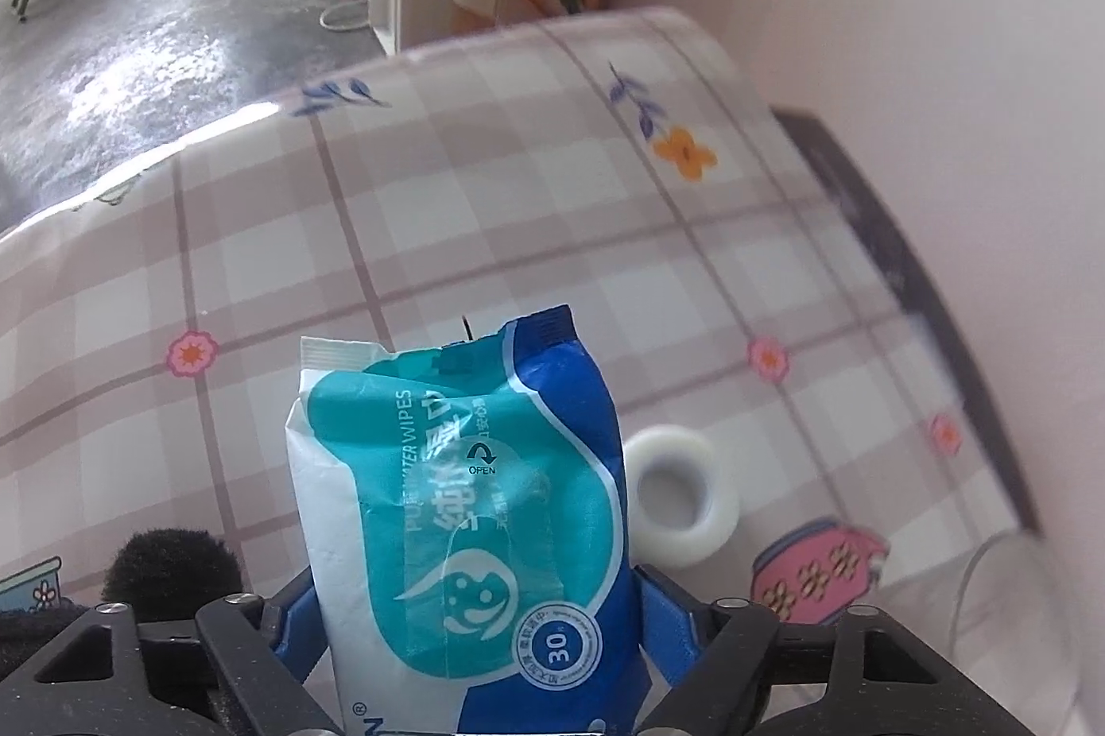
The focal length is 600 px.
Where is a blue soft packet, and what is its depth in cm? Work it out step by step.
Location: (458, 479)
Opposite edges: (308, 555), (624, 515)
Size in the image = sqrt((624 - 308)^2 + (555 - 515)^2) = 319 px
Physical size ≈ 6.8 cm
Distance from the camera = focal length * physical size / size in the image = 600 * 6.8 / 319 = 12.8 cm
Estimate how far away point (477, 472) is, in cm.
12.7
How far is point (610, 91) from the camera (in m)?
0.270
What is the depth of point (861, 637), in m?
0.075
